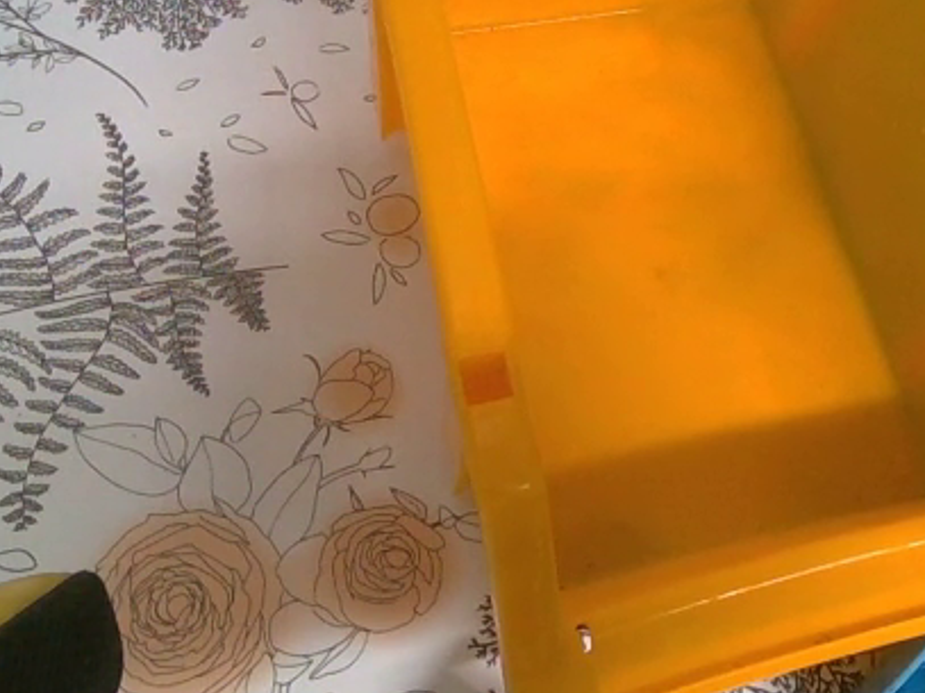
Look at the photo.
Would you be wrong to say the orange-yellow bin @ (x=823, y=321) is in neither the centre nor the right of the picture?
A. no B. yes
B
If this photo were rotated a quarter turn anticlockwise, which part would the orange-yellow bin @ (x=823, y=321) end up in, top or bottom?
A. bottom B. top
B
